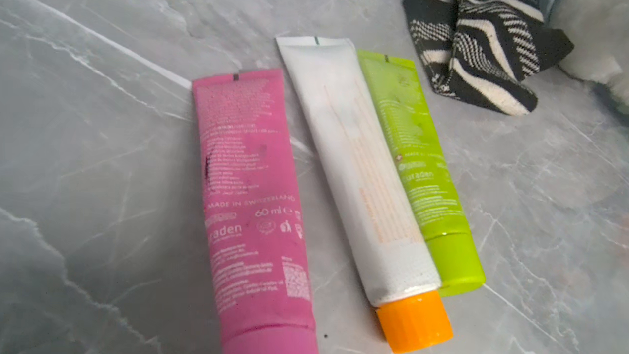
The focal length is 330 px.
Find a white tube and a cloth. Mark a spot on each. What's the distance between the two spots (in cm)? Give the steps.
White tube: pixel (389, 251), depth ≈ 14.7 cm
Cloth: pixel (485, 42), depth ≈ 25.2 cm
Gap across the image ≈ 17.5 cm
Depth gap = 25.2 - 14.7 = 10.5 cm
Distance = √(gap across the image² + depth gap²) = √(17.5² + 10.5²) = 20.4 cm
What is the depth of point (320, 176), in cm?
18.1
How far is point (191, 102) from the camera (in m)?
0.17
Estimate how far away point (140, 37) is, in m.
0.17
